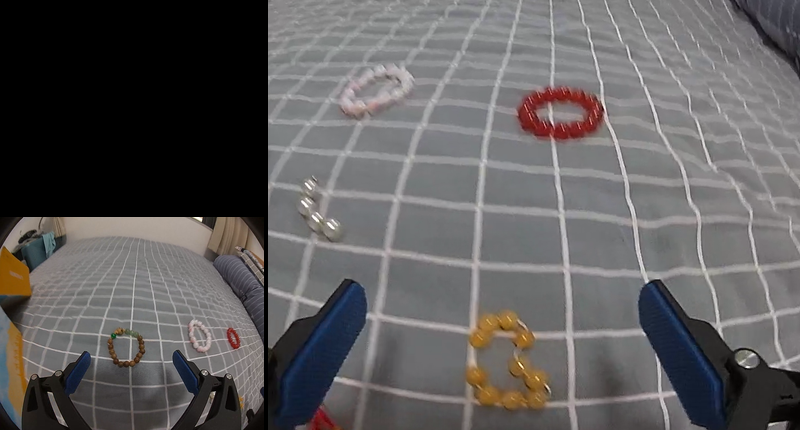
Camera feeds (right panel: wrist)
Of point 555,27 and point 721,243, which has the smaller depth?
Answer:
Point 721,243
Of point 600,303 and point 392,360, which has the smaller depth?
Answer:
Point 392,360
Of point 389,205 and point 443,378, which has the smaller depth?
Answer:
Point 443,378
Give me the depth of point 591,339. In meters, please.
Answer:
Roughly 0.172 metres
